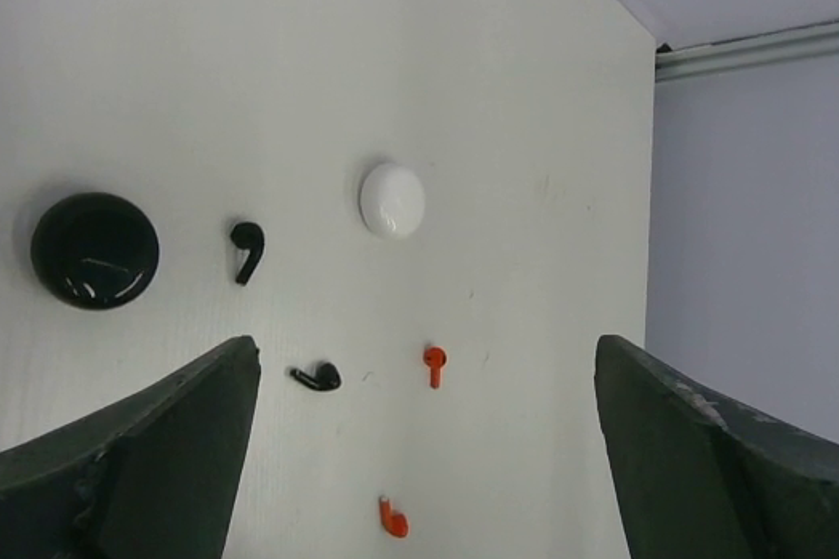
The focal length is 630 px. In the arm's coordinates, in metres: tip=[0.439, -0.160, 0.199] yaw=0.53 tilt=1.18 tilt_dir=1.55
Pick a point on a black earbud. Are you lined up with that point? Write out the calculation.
Black earbud: at (248, 236)
Where the gripper would land if it went straight down: (88, 324)
Offset right in the image ≈ 0.076 m
Offset up in the image ≈ 0.041 m
Image right, in the arm's axes = (cos(yaw), sin(yaw)) = (cos(0.53), sin(0.53)) = (0.863, 0.506)
Image up, in the arm's axes = (-sin(yaw), cos(yaw)) = (-0.506, 0.863)
Move = offset right * image right + offset up * image up = 0.076 * (0.863, 0.506) + 0.041 * (-0.506, 0.863) = (0.045, 0.074) m
Goal = tip + move = (0.439, -0.160) + (0.045, 0.074) = (0.484, -0.086) m
Distance to move = sqrt(0.045^2 + 0.074^2) = 0.087 m
Lined up (within 0.02 m)? 0.087 >= 0.02, so no
